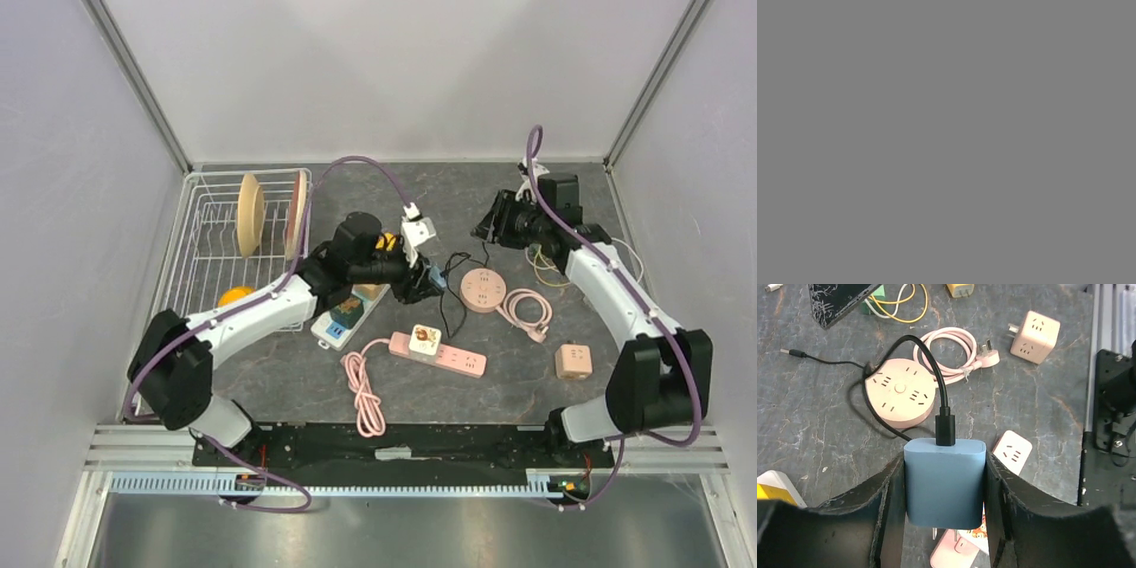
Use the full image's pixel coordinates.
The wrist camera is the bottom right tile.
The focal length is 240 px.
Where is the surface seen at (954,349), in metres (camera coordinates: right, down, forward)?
(0.014, -0.130, 0.413)

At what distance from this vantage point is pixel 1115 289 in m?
0.519

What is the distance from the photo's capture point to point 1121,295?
0.513 metres

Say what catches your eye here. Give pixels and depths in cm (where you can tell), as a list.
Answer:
- plug (944, 483): 11.9 cm
- black cable (934, 369)
- long pink power strip (952, 555): 28.0 cm

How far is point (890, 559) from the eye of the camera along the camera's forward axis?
0.300ft

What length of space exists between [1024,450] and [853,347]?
30.8 cm

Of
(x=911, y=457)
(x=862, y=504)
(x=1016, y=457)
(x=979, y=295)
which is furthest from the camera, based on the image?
(x=979, y=295)

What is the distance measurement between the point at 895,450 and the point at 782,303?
31.7cm

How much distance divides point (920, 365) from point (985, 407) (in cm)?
11.9

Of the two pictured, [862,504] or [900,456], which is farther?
[900,456]

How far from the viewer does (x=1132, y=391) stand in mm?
349

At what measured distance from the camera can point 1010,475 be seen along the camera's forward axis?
100 millimetres

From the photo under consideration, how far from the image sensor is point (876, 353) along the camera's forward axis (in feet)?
1.284

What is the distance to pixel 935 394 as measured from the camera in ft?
1.247

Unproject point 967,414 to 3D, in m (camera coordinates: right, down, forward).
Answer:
(0.032, -0.017, 0.374)

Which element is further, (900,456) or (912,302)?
(912,302)

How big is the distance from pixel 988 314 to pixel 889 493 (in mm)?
440

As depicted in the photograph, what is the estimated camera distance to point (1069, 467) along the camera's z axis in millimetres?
365
